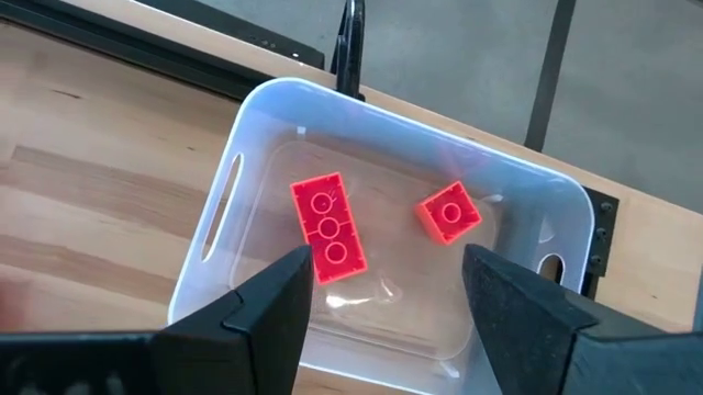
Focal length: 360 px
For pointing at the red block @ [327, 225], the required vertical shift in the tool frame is down.
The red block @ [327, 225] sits 11.9 cm from the gripper's fingertips.
